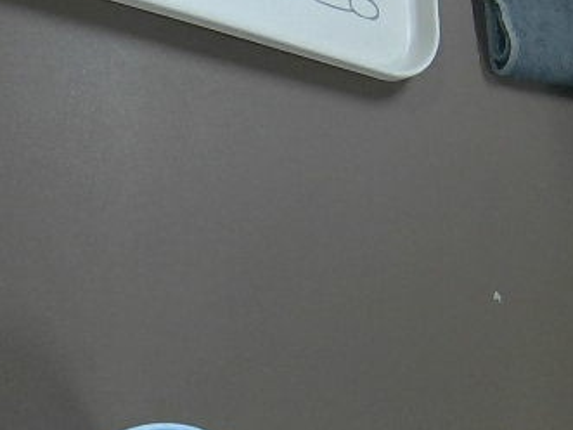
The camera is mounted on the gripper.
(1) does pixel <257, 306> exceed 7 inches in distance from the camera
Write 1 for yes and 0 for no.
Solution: 1
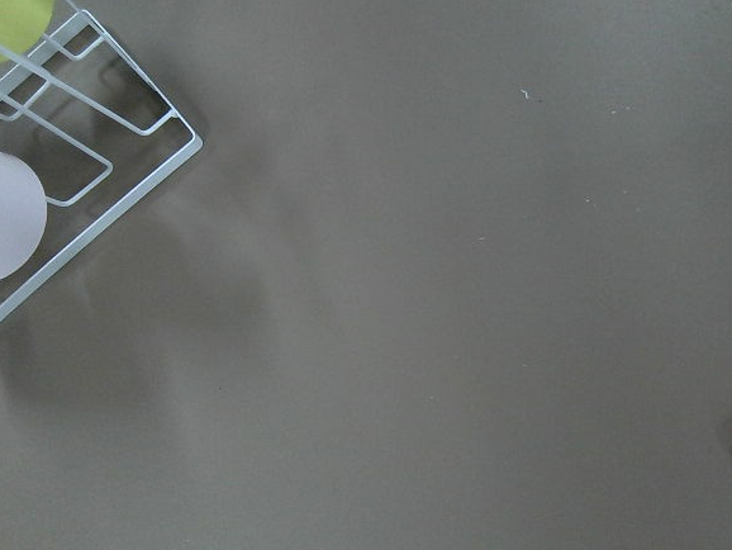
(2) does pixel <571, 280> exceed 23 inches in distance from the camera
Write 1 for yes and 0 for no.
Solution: 0
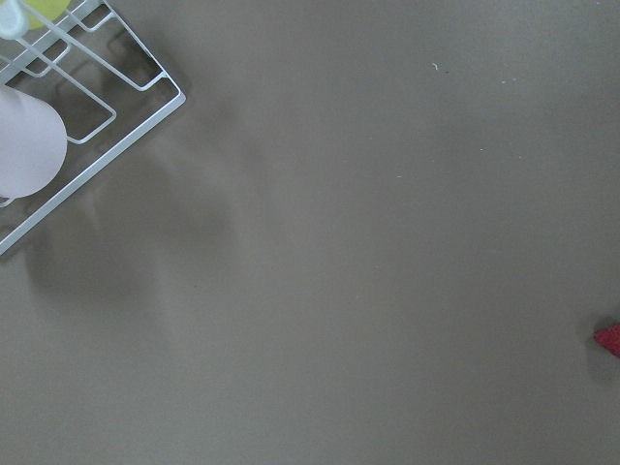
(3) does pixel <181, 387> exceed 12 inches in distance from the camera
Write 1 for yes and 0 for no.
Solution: 1
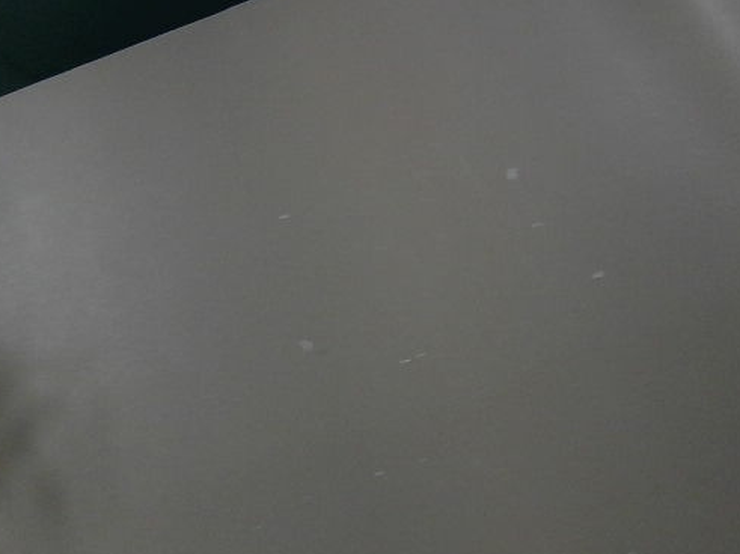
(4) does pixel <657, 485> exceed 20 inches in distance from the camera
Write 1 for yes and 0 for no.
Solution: 0
